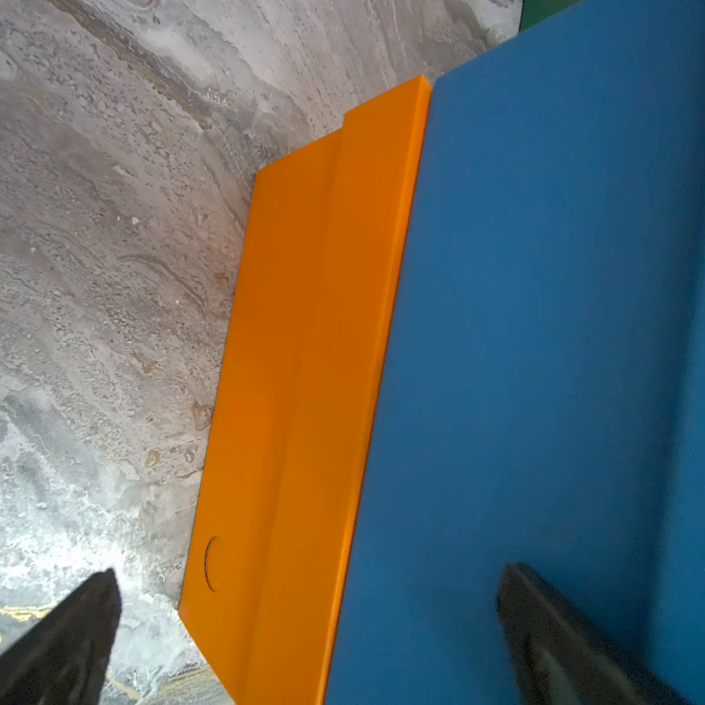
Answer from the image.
[request] Determine the axial distance between the fingertips and the orange box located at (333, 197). Measure in cm.
[reply] In the pointing direction, the distance still to close between the jaws and the orange box is 11.7 cm.
[request] What move in the plane perpendicular to the gripper's axis makes the tool tip face the orange box head-on? Measure in cm.
[reply] To line the gripper up with the orange box, it should move 1.0 cm right and 7.0 cm up.
